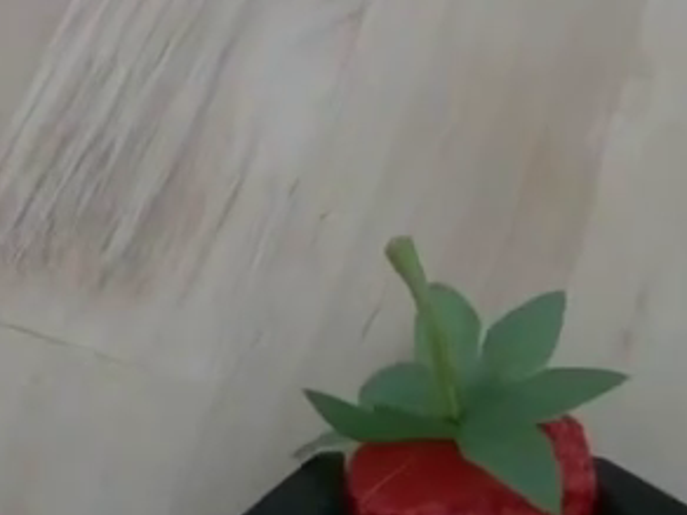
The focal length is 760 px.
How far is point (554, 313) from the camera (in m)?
0.10
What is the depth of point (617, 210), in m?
0.13
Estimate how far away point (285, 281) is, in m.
0.12
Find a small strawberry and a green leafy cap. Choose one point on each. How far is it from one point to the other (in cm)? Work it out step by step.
Small strawberry: pixel (471, 464), depth ~ 9.3 cm
Green leafy cap: pixel (476, 391), depth ~ 9.9 cm
Offset across the image ~ 0.9 cm
Depth offset = 9.9 - 9.3 = 0.6 cm
Total distance = sqrt(offset across the image**2 + depth offset**2) = sqrt(0.9**2 + 0.6**2) = 1.1 cm
